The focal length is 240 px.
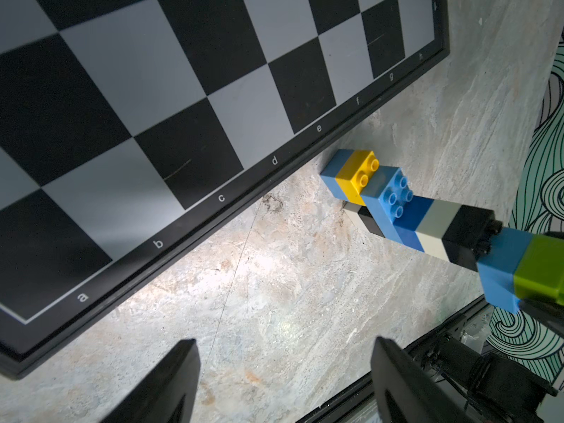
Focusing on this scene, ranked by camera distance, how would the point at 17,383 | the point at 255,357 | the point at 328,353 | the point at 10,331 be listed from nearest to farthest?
the point at 10,331, the point at 17,383, the point at 255,357, the point at 328,353

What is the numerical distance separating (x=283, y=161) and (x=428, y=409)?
126 millimetres

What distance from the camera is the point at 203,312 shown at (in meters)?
0.191

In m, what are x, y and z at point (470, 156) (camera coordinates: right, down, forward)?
(0.293, -0.079, 0.365)

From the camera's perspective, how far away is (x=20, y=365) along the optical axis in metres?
0.104

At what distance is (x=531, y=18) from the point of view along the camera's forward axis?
14.38 inches

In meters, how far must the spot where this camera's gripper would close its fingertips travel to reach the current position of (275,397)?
0.214

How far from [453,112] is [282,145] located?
29.1cm

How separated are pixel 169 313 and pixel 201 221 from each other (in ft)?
0.290

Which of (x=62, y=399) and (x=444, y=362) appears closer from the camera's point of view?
(x=62, y=399)

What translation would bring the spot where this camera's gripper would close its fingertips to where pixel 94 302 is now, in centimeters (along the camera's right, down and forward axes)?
(-9.2, -1.1, 2.1)

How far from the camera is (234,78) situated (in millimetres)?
127

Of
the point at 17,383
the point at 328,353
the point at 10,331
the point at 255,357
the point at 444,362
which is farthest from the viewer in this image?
the point at 444,362

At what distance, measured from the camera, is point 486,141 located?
1.246 feet

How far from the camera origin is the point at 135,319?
0.165m

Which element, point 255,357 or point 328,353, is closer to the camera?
point 255,357

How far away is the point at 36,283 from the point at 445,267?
497 millimetres

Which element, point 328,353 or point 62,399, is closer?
point 62,399

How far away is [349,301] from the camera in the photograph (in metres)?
0.288

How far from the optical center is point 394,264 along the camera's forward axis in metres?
0.322

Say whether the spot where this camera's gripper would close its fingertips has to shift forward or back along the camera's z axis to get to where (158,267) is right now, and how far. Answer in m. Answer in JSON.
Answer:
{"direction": "forward", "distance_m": 0.031}

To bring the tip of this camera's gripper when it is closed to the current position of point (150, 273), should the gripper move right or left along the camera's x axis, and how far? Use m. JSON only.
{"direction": "left", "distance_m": 0.070}

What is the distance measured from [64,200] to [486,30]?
1.538 ft

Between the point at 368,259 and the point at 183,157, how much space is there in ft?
0.796

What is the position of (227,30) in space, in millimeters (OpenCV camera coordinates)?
(-27, -84, 120)

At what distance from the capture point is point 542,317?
155 millimetres

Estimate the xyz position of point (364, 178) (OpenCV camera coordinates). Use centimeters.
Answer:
(7.1, -2.6, 20.2)
